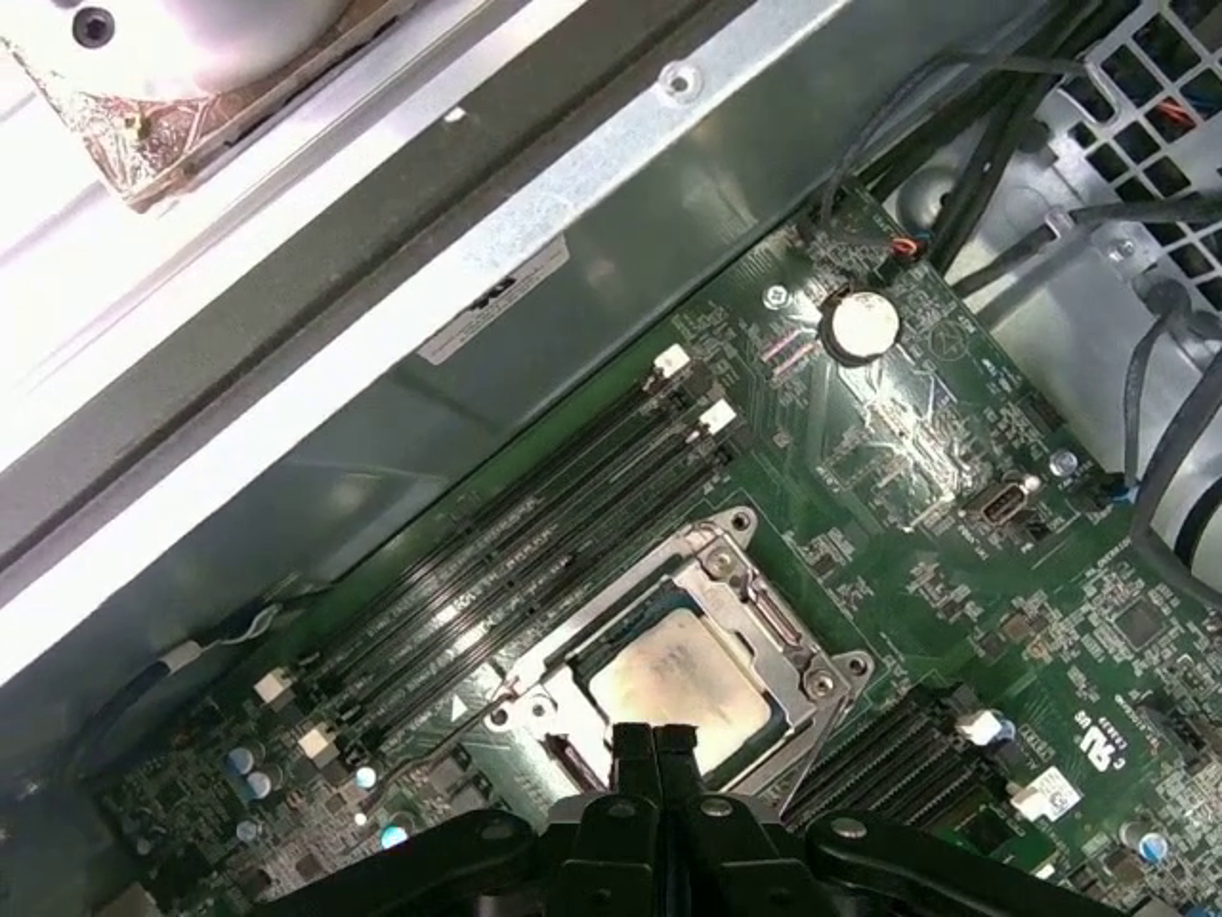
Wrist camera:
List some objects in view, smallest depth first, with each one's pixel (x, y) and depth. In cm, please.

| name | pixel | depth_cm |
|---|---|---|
| black cable | [75, 765] | 18.2 |
| black cable | [1207, 209] | 21.2 |
| black cable | [1028, 63] | 21.6 |
| black cable | [1072, 35] | 21.8 |
| green motherboard | [932, 530] | 22.9 |
| black cable | [1201, 512] | 23.1 |
| black cable | [1137, 371] | 24.1 |

